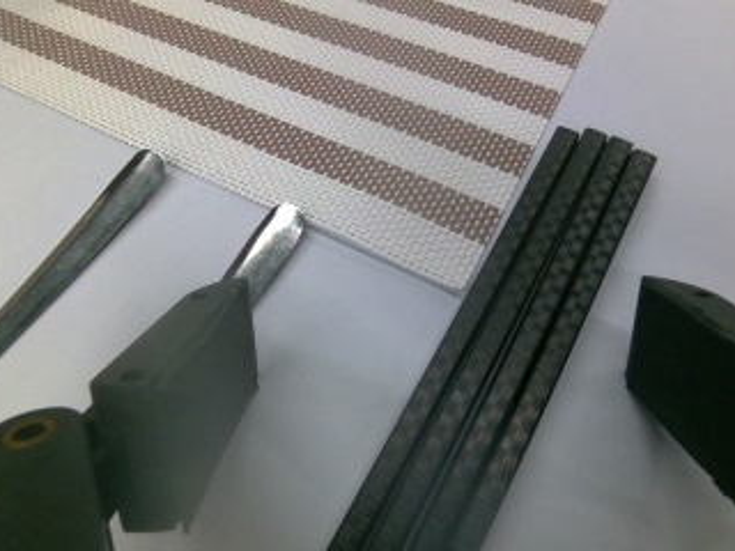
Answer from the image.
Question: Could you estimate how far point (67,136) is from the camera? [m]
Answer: Roughly 0.141 m

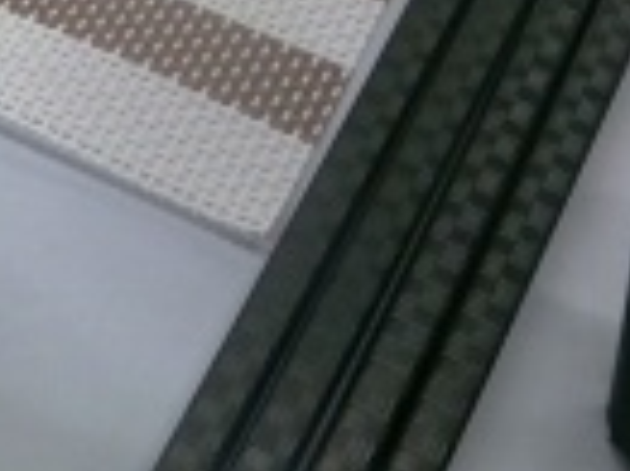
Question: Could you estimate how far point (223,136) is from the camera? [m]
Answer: Roughly 0.116 m

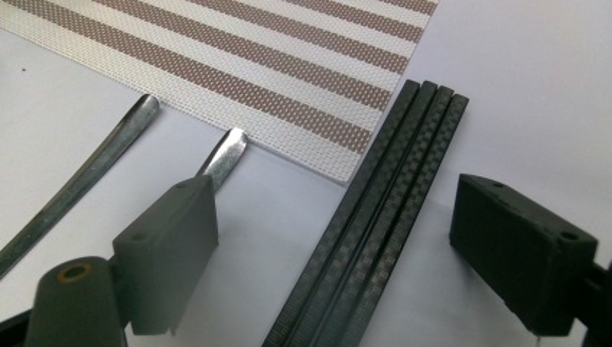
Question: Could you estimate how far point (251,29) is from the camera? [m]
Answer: Roughly 0.151 m

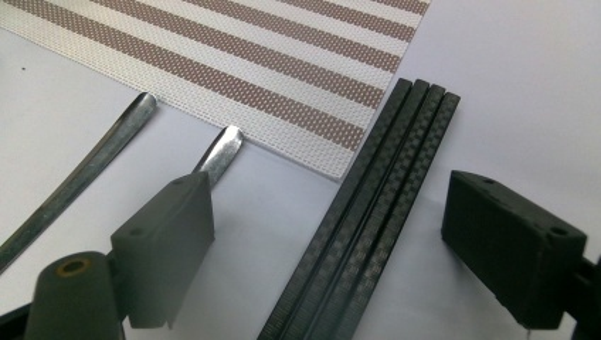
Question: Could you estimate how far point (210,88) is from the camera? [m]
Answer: Roughly 0.133 m

